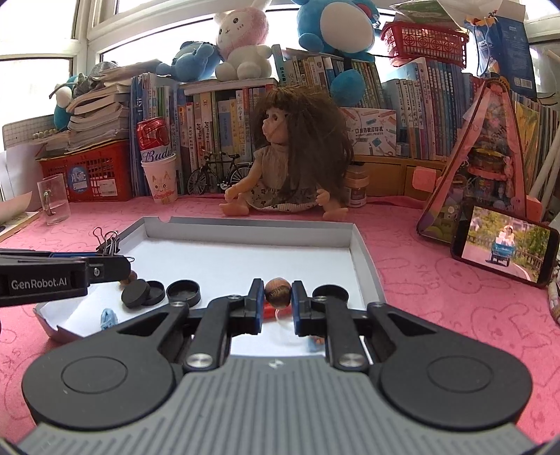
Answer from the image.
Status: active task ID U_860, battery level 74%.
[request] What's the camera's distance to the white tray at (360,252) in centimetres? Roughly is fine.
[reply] 28
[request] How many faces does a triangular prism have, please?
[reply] Five faces
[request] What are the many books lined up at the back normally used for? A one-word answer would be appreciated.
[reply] Reading
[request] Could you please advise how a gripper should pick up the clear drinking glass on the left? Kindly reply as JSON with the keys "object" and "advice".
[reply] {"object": "clear drinking glass", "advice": "Grip the sides gently, keep it upright and set it down softly, as it may break."}
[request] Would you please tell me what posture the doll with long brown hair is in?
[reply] Sitting upright
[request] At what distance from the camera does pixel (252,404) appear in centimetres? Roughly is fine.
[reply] 4
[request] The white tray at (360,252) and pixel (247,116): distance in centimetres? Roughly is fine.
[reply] 40
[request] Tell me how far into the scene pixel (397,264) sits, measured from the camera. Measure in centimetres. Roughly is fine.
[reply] 29
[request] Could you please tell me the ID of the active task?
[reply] The active task ID is U_860.
